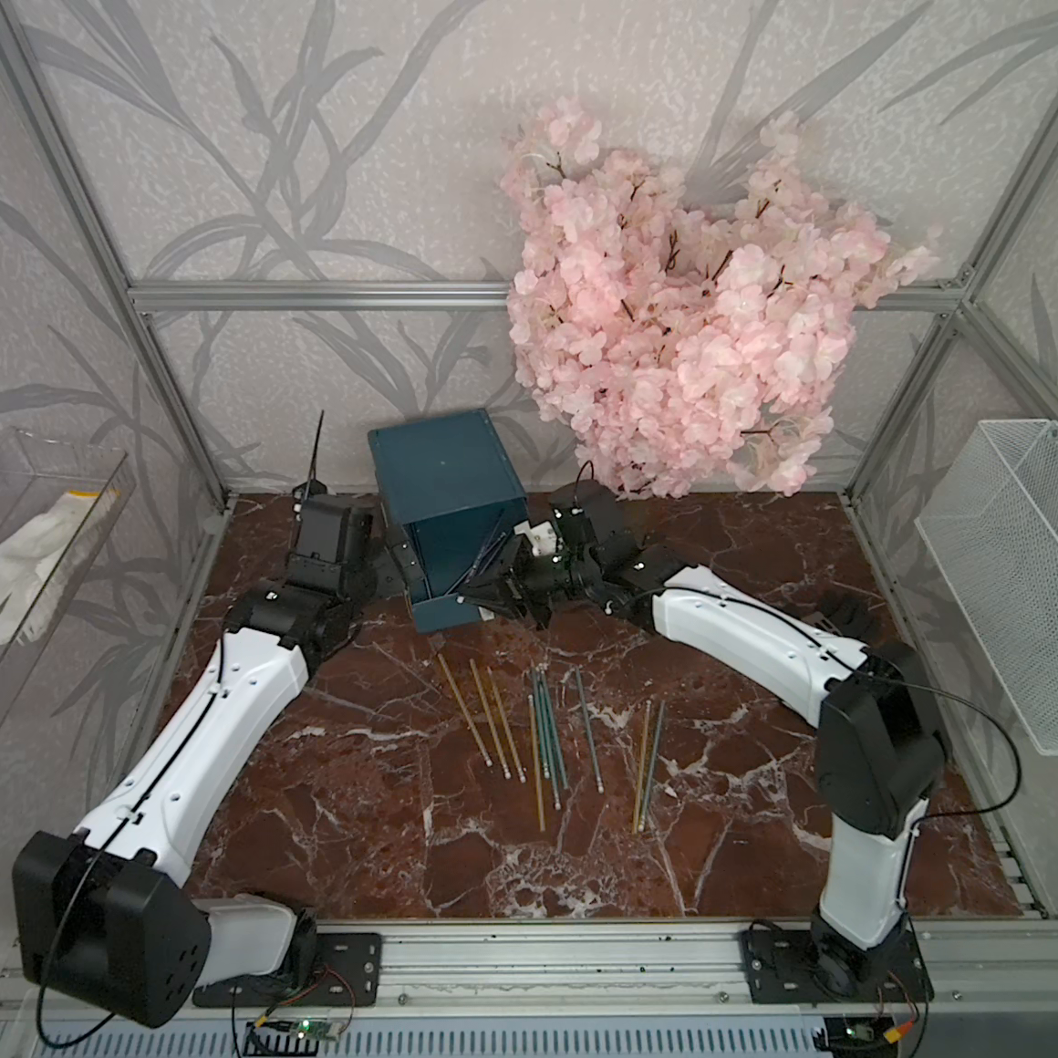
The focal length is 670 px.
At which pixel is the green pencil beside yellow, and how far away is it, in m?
(644, 814), 0.860 m
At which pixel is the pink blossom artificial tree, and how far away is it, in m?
(677, 352), 0.635 m
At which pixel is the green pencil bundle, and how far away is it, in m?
(548, 723), 0.937 m
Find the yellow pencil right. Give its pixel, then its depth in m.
(648, 705), 0.960 m
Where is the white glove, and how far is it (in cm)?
(25, 576), 69.0 cm
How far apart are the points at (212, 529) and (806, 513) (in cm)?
107.5
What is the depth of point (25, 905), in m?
0.403
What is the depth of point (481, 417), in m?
1.030
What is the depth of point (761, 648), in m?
0.549
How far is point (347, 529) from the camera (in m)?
0.604
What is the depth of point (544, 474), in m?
1.250
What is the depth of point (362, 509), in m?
0.612
